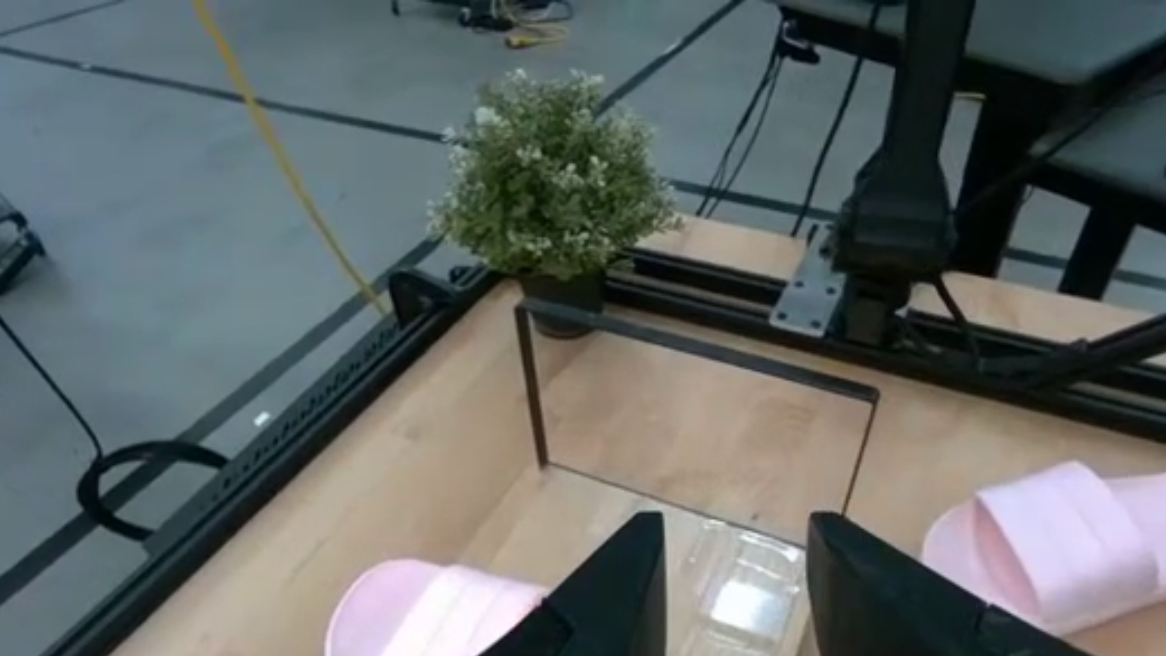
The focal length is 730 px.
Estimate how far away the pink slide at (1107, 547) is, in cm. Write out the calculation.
Real span: about 9.1 cm
Opposite edges: (1082, 465), (1128, 612)
Span in pixels = sqrt((1128 - 1082)^2 + (612 - 465)^2) = 154 px
Depth = focal length * real span / span in pixels = 730 * 9.1 / 154 = 43.1 cm
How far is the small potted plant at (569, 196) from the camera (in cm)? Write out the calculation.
Real span: about 15.1 cm
Opposite edges: (471, 119), (631, 245)
Span in pixels = sqrt((631 - 471)^2 + (245 - 119)^2) = 204 px
Depth = focal length * real span / span in pixels = 730 * 15.1 / 204 = 54.0 cm
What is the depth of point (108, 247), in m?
2.43
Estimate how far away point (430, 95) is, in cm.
334.2
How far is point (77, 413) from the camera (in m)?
1.84
